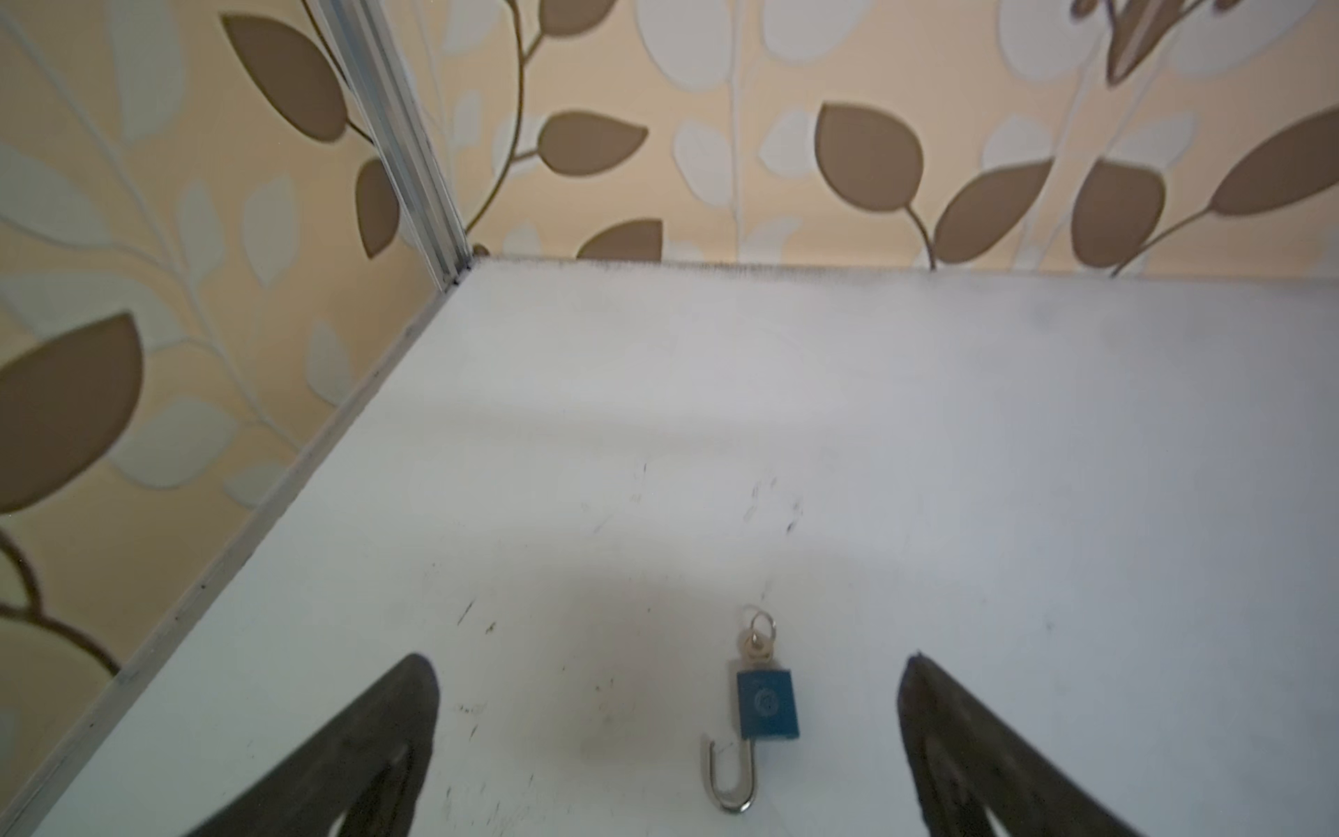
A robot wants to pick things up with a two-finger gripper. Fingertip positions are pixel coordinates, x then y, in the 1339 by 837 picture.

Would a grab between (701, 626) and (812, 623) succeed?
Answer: No

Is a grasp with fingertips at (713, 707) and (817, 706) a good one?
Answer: Yes

